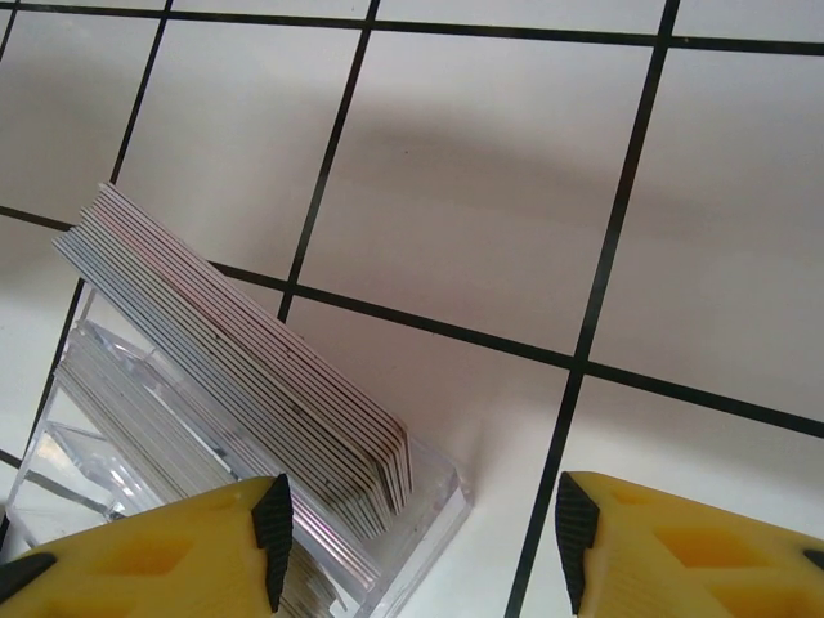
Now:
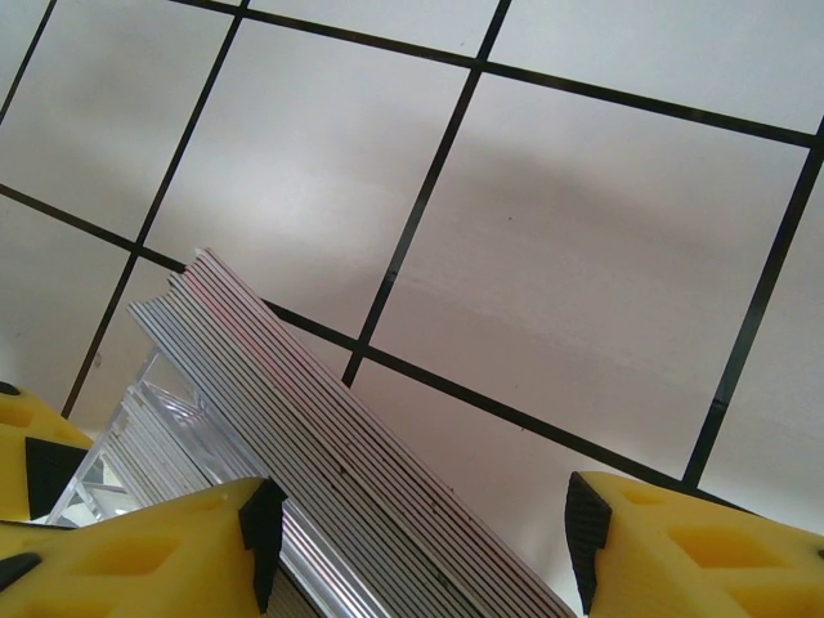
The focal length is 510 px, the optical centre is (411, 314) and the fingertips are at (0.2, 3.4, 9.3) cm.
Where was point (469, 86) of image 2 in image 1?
[361, 47]
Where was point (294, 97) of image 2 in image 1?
[214, 82]
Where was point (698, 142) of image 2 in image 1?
[558, 62]
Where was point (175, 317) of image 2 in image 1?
[92, 248]
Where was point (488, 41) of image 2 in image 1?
[374, 4]
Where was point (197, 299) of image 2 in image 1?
[108, 230]
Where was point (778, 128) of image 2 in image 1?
[625, 34]
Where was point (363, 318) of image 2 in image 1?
[290, 264]
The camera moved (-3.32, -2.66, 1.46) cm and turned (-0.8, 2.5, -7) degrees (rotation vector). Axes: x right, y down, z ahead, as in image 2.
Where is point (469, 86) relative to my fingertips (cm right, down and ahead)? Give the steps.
In image 1: (361, 47)
Lens distortion: small
With the camera's turn undone = (361, 47) rotated by (0.8, -2.5, 7) degrees = (372, 31)
Parallax in x = 372 − 469 = -97 px
Pixels from centre = 372 − 411 = -39 px
Depth = (focal length × move right − pixels from centre × move ahead) / parallax = (510 × (-3.32) − (-39) × 1.46) / (-97) = (-1693.2 − (-56.94)) / (-97) = -1636.26 / (-97) = 16.9 cm
Right of the camera = (x − centre x) × depth / focal length = (469 − 411) × 16.9 / 510 = 1.9 cm
Down from the camera = (y − centre y) × depth / focal length = (86 − 314) × 16.9 / 510 = -7.6 cm
Offset = (right, down, depth) − fingertips = (1.9, -7.6, 16.9) − (0.2, 3.4, 9.3) = (1.7, -11.0, 7.6) cm
Between the fingers? no
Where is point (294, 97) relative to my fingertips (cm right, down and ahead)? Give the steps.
In image 1: (214, 82)
Lens distortion: small
With the camera's turn undone = (214, 82) rotated by (0.8, -2.5, 7) degrees = (218, 45)
Parallax in x = 218 − 294 = -76 px
Pixels from centre = 218 − 411 = -193 px
Depth = (focal length × move right − pixels from centre × move ahead) / parallax = (510 × (-3.32) − (-193) × 1.46) / (-76) = (-1693.2 − (-281.78)) / (-76) = -1411.42 / (-76) = 18.6 cm
Right of the camera = (x − centre x) × depth / focal length = (294 − 411) × 18.6 / 510 = -4.3 cm
Down from the camera = (y − centre y) × depth / focal length = (97 − 314) × 18.6 / 510 = -7.9 cm
Offset = (right, down, depth) − fingertips = (-4.3, -7.9, 18.6) − (0.2, 3.4, 9.3) = (-4.5, -11.3, 9.3) cm
Between the fingers? no
